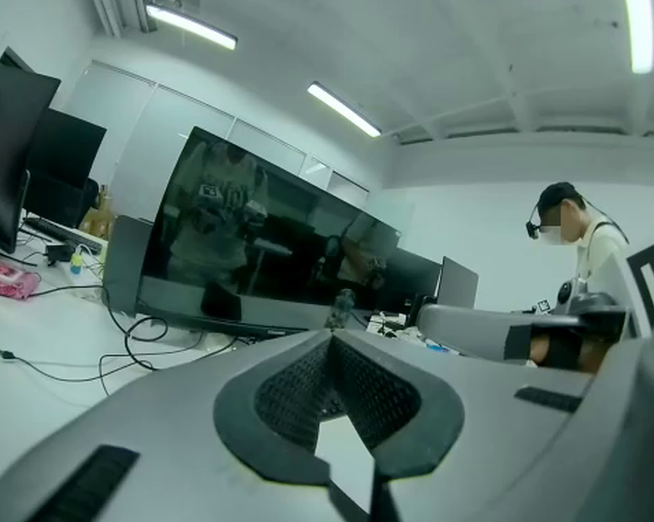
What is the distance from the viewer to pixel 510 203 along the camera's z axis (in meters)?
2.080

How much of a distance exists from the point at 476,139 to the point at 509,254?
193.3 centimetres

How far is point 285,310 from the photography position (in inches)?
18.71

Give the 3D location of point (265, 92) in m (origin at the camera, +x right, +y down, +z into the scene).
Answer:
(-0.892, -2.383, 2.309)

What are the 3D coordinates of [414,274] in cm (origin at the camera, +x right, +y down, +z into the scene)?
(52.9, 9.1, 121.0)

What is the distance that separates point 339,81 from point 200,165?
3.434 meters

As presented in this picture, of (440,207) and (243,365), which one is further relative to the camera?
(440,207)

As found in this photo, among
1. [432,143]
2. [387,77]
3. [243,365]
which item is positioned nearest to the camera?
[243,365]

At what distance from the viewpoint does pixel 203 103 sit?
1.978 meters

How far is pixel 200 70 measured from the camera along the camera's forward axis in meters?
1.789

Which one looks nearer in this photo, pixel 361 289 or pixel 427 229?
pixel 361 289

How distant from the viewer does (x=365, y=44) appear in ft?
5.591

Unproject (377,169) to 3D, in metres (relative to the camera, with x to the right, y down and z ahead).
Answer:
(0.993, -1.762, 3.693)

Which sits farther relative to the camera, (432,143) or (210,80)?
(432,143)

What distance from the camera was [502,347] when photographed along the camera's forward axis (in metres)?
0.090

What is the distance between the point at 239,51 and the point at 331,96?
1.607 meters

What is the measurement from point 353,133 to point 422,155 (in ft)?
4.435

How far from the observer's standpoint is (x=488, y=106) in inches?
77.15

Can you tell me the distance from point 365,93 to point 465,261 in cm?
291.5

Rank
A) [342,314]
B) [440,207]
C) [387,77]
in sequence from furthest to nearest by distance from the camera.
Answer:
[440,207] > [387,77] > [342,314]

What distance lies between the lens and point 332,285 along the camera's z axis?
52.9cm

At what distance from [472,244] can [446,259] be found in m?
2.045

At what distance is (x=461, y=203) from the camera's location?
2611 millimetres
